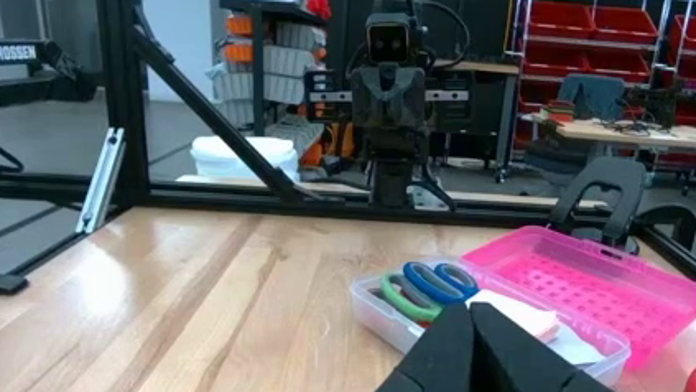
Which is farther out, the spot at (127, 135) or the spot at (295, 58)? spot at (295, 58)
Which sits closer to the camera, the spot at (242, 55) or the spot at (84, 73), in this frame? spot at (84, 73)
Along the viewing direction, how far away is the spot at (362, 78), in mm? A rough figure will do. 560
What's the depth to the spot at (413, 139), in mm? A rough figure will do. 712
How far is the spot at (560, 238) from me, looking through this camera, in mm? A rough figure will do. 589
